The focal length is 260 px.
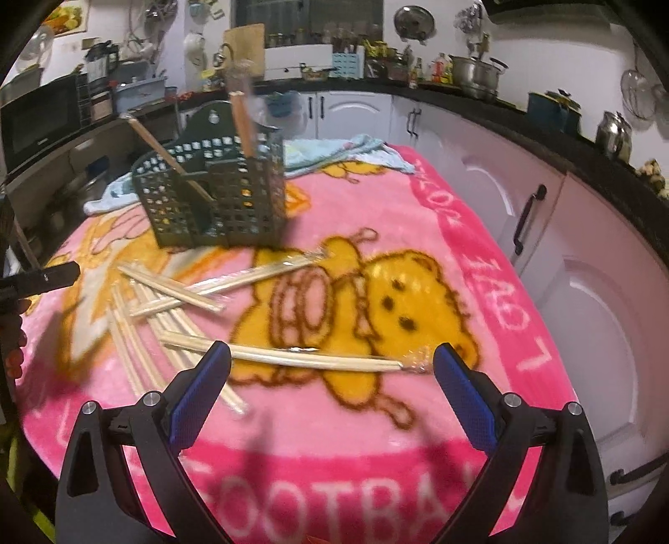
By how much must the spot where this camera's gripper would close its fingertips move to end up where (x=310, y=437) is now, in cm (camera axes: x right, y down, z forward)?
(-1.5, 6.7, 1.0)

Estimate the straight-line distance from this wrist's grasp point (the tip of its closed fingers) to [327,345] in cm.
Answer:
6.6

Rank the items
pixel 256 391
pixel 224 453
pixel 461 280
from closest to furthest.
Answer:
1. pixel 224 453
2. pixel 256 391
3. pixel 461 280

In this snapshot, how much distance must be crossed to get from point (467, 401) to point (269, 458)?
12.3 cm

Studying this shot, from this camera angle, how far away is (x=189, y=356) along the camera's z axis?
0.17 meters

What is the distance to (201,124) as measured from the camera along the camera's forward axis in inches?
9.52

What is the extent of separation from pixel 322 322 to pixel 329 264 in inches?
2.84

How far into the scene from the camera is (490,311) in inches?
8.44

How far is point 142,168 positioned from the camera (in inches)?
8.89

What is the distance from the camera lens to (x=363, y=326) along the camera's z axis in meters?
0.21

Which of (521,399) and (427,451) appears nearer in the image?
(521,399)

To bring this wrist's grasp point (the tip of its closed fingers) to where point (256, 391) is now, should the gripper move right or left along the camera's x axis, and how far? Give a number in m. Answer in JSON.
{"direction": "left", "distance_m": 0.054}

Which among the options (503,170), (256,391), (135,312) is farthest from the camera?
(503,170)

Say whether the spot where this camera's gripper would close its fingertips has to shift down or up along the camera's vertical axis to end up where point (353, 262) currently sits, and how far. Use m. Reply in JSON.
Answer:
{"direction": "up", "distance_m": 0.049}

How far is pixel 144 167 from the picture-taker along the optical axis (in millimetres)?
228

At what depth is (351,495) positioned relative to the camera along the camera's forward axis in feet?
0.36

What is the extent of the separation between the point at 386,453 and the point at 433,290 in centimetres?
15.7

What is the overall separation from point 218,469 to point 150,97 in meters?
1.61

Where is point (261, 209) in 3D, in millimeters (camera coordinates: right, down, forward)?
(-72, -67, 247)

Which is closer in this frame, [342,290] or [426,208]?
[342,290]

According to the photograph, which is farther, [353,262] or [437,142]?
[437,142]

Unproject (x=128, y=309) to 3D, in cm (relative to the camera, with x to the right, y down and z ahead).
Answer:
(-21.7, 3.6, 20.9)

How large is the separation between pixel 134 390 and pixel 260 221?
0.675ft

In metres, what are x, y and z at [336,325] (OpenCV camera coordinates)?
(0.004, 0.041, 0.207)

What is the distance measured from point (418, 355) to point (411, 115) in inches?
39.35

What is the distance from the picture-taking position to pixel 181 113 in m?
1.12

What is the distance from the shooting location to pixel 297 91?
110.6 centimetres
